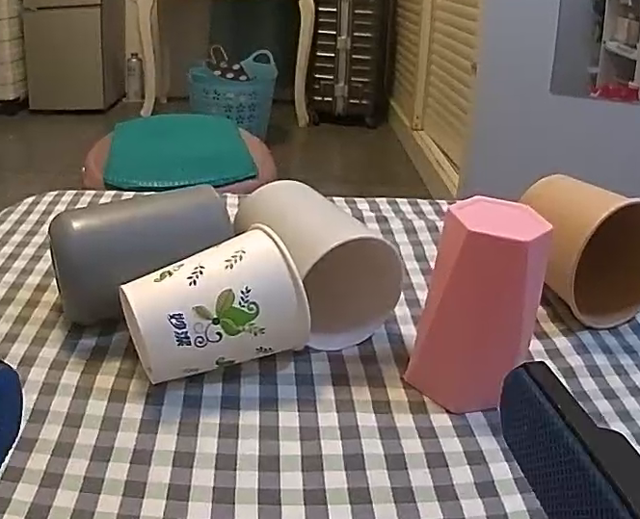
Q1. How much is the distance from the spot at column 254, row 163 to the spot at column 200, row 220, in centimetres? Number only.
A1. 42.7

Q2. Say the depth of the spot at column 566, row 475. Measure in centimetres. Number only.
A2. 9.1

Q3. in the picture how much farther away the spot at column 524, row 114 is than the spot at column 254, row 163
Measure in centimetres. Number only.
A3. 69.8

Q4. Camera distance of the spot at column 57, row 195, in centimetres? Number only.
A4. 50.3

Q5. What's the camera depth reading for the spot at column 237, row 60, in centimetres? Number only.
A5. 269.7

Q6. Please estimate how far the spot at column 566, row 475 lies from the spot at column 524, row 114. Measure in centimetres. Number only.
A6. 149.7

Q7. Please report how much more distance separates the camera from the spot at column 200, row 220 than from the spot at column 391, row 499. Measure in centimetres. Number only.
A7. 9.5

